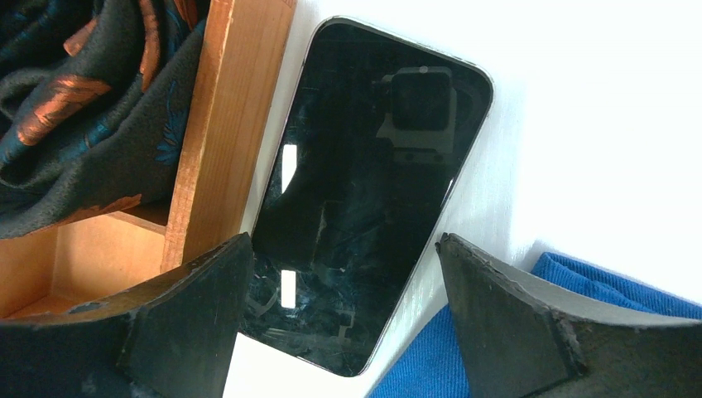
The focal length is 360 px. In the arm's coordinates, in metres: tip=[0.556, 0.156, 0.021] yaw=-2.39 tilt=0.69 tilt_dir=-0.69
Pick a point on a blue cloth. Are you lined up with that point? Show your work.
Blue cloth: at (427, 372)
Spot straight below the gripper: (346, 238)
Offset right in the picture ≈ 0.035 m
Offset up in the picture ≈ -0.056 m
Picture right, in the arm's axes = (cos(yaw), sin(yaw)) = (cos(-2.39), sin(-2.39)) = (-0.731, -0.683)
Picture up, in the arm's axes = (-sin(yaw), cos(yaw)) = (0.683, -0.731)
Move = offset right × picture right + offset up × picture up = 0.035 × (-0.731, -0.683) + (-0.056) × (0.683, -0.731) = (-0.064, 0.017) m
Target = tip + move = (0.556, 0.156) + (-0.064, 0.017) = (0.492, 0.173) m
Length of the move = √((-0.064)² + 0.017²) = 0.066 m
Lined up (within 0.02 m)? 0.066 ≥ 0.02, so no
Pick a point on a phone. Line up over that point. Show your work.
Phone: at (391, 103)
Spot straight below the gripper: (346, 238)
Offset right in the picture ≈ 0.017 m
Offset up in the picture ≈ 0.055 m
Picture right, in the arm's axes = (cos(yaw), sin(yaw)) = (cos(-2.39), sin(-2.39)) = (-0.731, -0.683)
Picture up, in the arm's axes = (-sin(yaw), cos(yaw)) = (0.683, -0.731)
Move = offset right × picture right + offset up × picture up = 0.017 × (-0.731, -0.683) + 0.055 × (0.683, -0.731) = (0.025, -0.052) m
Target = tip + move = (0.556, 0.156) + (0.025, -0.052) = (0.581, 0.104) m
Length of the move = √(0.025² + (-0.052)²) = 0.058 m
Lined up to begin with (within 0.02 m)? 0.058 ≥ 0.02, so no
